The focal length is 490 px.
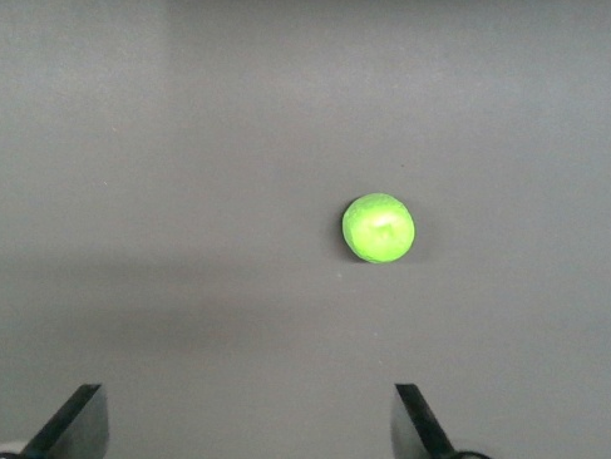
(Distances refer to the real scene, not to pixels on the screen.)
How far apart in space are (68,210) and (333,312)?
338 mm

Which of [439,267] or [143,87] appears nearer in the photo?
[143,87]

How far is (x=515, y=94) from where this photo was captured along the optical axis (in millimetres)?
547

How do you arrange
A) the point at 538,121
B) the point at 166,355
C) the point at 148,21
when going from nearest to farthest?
the point at 148,21 → the point at 538,121 → the point at 166,355

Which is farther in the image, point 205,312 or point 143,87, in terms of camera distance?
point 205,312

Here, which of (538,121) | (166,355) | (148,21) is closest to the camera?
(148,21)

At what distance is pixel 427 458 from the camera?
116 millimetres

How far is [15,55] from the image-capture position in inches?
20.32

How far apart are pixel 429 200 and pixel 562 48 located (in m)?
0.212

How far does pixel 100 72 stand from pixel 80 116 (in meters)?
0.054

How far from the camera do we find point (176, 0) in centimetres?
51.3

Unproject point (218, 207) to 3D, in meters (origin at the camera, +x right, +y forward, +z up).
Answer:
(-0.101, 0.559, 0.026)

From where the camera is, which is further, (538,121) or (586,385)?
(586,385)

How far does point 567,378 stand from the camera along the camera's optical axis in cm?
61.8

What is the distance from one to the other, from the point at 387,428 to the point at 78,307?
1.365 feet

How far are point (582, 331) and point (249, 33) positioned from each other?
526 mm

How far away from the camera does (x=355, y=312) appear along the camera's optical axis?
591 mm

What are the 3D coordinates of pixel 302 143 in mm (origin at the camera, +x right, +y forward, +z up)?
(-4, 548, 97)

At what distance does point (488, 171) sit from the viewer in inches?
22.15

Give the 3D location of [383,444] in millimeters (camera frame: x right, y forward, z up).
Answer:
(99, 629, -277)

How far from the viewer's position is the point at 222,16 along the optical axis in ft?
1.700

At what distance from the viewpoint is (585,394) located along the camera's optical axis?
2.045ft

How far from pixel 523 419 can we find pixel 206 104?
0.549m
